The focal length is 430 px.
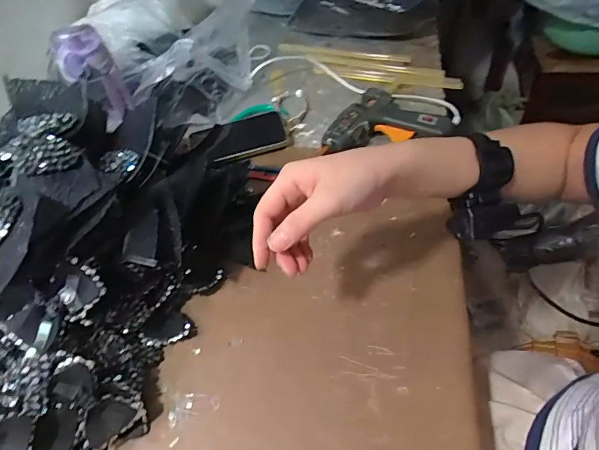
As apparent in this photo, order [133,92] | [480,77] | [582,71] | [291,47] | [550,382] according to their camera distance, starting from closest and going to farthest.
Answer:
[550,382]
[133,92]
[291,47]
[582,71]
[480,77]

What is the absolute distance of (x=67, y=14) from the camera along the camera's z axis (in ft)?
3.25

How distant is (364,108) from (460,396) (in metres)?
0.44

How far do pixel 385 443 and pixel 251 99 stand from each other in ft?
2.01

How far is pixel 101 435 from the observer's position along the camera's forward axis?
42.1 cm

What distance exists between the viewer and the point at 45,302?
0.43 m

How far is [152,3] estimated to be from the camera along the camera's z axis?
0.71 meters

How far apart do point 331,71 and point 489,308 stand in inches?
31.38

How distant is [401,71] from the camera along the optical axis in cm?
79.6

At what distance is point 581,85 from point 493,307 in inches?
25.52

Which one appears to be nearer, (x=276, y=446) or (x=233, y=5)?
(x=276, y=446)

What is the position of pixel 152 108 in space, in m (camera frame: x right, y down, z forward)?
(-0.163, -0.130, 0.480)

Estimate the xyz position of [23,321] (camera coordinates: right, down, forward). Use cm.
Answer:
(-26.4, 9.2, 41.1)

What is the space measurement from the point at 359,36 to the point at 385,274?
1.819 feet

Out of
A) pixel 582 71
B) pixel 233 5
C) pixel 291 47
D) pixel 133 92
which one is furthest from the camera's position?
pixel 582 71

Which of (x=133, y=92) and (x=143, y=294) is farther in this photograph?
(x=133, y=92)

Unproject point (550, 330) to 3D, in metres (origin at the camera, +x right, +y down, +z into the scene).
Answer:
(0.657, 0.276, 1.122)

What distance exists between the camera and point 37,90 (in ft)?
1.63

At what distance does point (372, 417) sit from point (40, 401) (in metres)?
0.31

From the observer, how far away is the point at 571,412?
1.435 feet

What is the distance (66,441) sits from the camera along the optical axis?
405 millimetres

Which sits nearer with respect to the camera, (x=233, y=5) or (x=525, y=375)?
(x=525, y=375)

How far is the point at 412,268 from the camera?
0.54 meters
